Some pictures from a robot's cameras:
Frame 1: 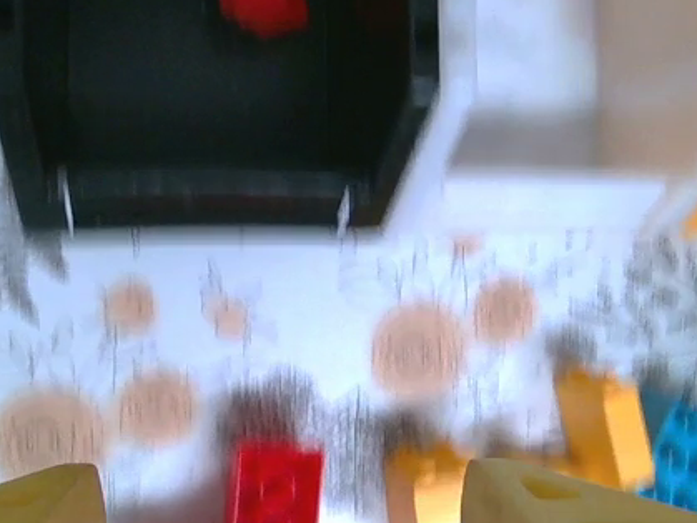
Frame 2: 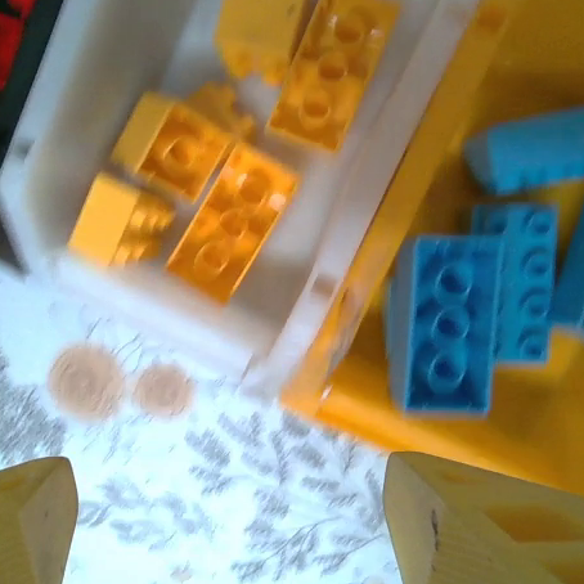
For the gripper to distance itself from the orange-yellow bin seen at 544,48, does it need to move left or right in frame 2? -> left
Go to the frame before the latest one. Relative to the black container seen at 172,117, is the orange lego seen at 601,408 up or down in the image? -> down
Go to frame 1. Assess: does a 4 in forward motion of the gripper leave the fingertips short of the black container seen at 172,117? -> yes
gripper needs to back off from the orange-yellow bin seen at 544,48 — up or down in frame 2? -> down
